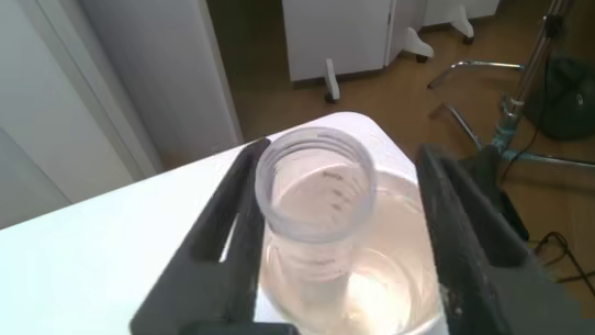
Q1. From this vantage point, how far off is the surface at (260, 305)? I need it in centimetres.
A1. approximately 20.8 cm

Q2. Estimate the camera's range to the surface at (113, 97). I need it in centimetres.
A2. approximately 77.9 cm

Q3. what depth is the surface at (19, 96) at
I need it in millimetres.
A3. approximately 777 mm

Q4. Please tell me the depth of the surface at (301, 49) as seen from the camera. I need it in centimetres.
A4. approximately 136.8 cm

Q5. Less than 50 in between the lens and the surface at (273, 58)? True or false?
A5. false

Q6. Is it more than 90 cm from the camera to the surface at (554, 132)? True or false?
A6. true

